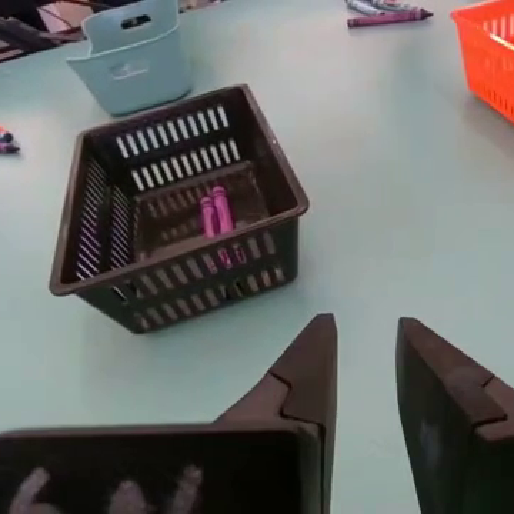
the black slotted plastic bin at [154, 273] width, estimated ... 11.0 cm
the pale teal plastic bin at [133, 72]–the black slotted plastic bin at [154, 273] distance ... 28.6 cm
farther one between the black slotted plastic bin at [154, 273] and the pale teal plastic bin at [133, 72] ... The pale teal plastic bin
